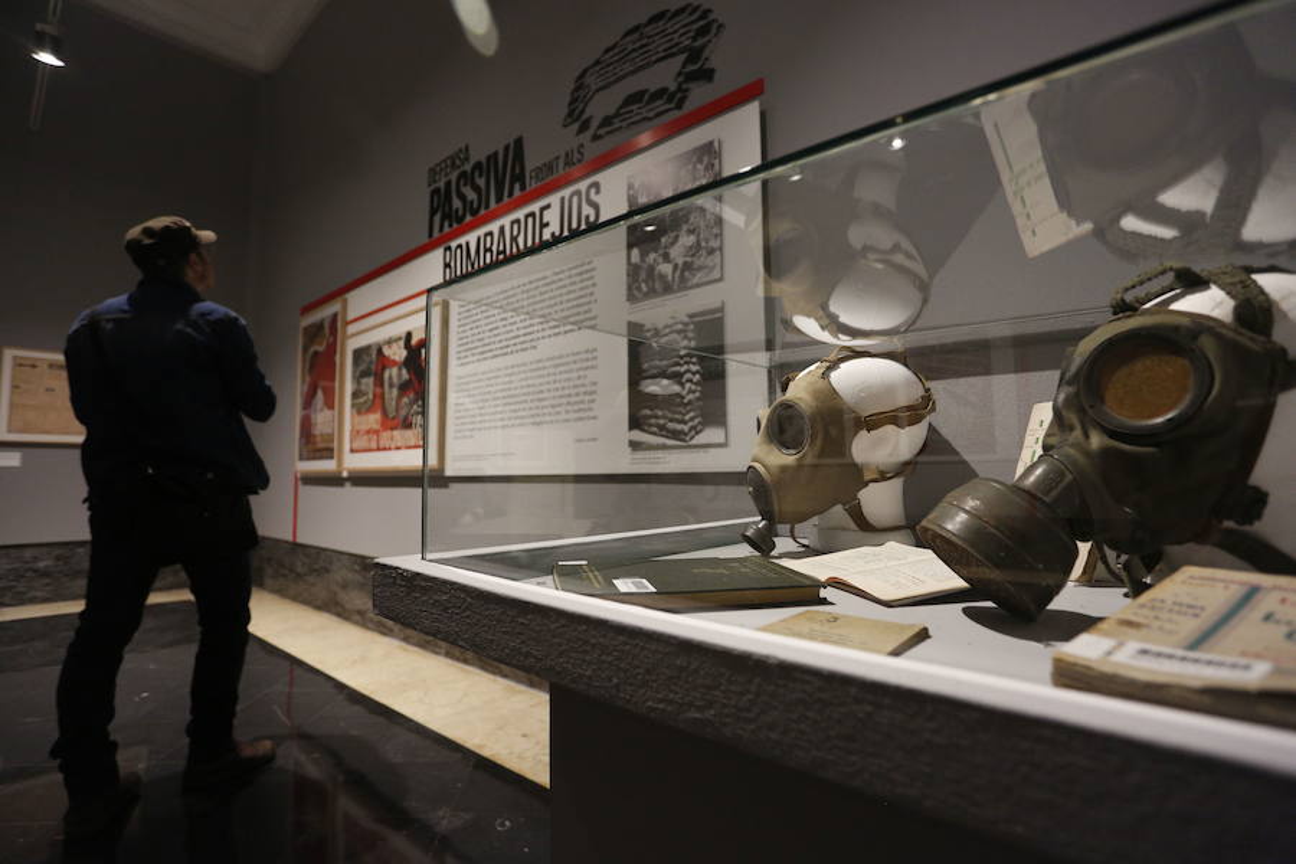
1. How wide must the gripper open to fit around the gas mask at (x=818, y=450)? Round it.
about 8 inches
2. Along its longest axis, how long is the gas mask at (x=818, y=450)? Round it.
about 12 inches
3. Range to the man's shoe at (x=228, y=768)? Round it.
about 64 inches
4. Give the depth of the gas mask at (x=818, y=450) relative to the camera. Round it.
about 36 inches
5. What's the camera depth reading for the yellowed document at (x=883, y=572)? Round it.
about 33 inches
